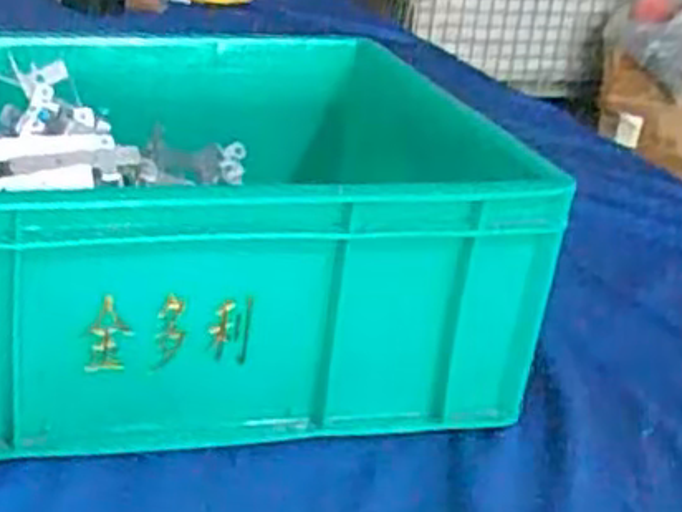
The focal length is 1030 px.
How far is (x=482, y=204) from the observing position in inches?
20.71

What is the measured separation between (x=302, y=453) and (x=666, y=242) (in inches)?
16.98

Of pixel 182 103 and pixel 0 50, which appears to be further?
pixel 182 103

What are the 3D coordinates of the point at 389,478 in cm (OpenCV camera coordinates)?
(2.3, 11.2, 54.9)

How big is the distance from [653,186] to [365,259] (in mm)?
539

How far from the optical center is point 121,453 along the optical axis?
525 millimetres

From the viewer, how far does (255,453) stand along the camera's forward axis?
0.55 m

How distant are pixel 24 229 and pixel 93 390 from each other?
100 millimetres

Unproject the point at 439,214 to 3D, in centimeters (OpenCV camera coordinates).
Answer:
(4.7, -2.1, 52.2)

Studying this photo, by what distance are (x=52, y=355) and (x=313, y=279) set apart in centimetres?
13.4

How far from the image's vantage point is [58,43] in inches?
27.83

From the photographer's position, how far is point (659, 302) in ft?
2.52

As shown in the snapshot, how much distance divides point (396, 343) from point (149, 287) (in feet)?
0.46

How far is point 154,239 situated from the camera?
476 millimetres

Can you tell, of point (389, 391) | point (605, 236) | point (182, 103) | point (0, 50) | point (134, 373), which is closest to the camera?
point (134, 373)

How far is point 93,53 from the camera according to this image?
2.394 feet

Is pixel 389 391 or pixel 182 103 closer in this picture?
pixel 389 391

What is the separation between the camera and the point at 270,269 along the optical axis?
1.671ft

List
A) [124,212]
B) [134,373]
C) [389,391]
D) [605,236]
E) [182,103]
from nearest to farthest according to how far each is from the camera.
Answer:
1. [124,212]
2. [134,373]
3. [389,391]
4. [182,103]
5. [605,236]

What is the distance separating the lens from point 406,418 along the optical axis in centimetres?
58.0

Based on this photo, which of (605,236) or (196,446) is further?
(605,236)

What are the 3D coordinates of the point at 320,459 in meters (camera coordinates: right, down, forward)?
(-0.012, 0.105, 0.552)

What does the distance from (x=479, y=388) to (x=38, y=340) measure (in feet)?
0.79
